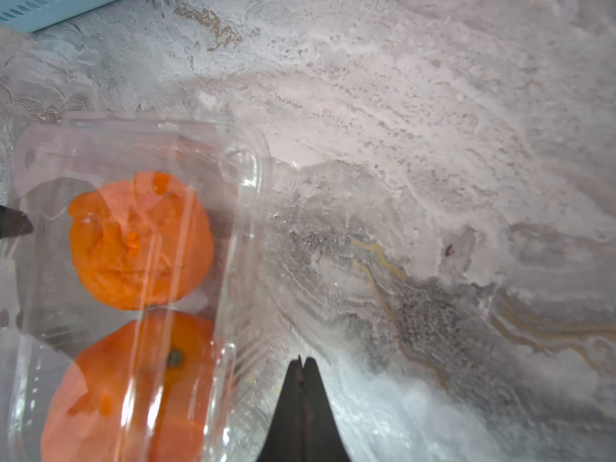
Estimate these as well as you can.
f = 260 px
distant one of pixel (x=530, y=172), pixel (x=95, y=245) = pixel (x=95, y=245)
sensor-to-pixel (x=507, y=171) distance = 107 mm
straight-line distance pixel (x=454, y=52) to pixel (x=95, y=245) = 192 mm
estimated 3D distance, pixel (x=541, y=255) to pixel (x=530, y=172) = 30 mm
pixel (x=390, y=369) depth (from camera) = 120 mm
